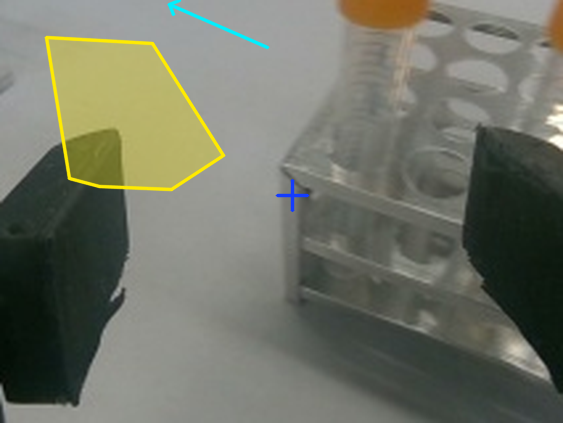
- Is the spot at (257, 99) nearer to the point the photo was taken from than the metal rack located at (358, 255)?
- no
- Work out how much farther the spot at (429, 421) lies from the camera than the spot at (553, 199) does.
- 0.110 m
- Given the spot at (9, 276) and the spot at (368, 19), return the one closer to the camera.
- the spot at (9, 276)
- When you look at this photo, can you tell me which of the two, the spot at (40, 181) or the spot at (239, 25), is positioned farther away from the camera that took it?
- the spot at (239, 25)
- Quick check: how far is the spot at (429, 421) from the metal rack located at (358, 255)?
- 0.061 m
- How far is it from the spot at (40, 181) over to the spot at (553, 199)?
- 0.073 m
